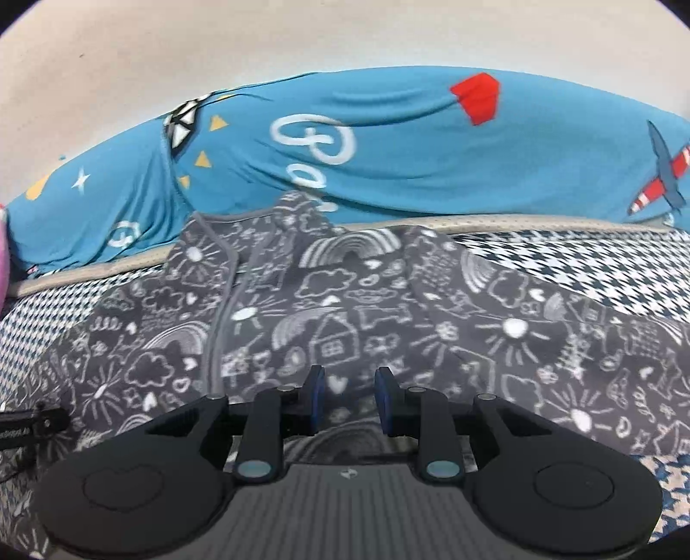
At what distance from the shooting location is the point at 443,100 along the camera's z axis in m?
0.257

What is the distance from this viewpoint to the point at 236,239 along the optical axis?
301mm

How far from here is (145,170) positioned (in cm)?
31.5

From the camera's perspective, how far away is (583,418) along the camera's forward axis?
0.138 metres

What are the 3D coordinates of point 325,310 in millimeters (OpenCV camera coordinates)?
(-15, 8, 217)

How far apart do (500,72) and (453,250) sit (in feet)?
0.697

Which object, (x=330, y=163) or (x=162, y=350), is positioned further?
(x=330, y=163)

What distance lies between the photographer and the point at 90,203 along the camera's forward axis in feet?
1.113

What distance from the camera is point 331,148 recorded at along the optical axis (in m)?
0.290

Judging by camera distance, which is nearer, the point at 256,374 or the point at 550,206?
the point at 256,374

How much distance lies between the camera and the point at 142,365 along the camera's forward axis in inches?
7.99

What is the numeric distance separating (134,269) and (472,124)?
1.396ft

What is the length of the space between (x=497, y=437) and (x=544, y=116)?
0.332m

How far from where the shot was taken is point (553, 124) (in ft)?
0.810

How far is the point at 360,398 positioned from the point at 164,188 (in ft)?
1.064

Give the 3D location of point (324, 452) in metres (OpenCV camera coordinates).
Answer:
(-0.011, 0.079, 0.152)

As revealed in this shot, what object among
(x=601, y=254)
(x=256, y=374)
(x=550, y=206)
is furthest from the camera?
(x=550, y=206)

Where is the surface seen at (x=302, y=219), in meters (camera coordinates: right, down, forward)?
(-0.037, -0.067, 0.264)

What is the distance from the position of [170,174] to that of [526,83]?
15.86 inches

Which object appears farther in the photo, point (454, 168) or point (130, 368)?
point (454, 168)

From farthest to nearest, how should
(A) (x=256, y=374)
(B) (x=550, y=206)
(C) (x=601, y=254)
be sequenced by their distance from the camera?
(B) (x=550, y=206) → (C) (x=601, y=254) → (A) (x=256, y=374)

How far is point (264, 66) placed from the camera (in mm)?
315

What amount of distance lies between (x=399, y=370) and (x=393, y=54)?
348mm
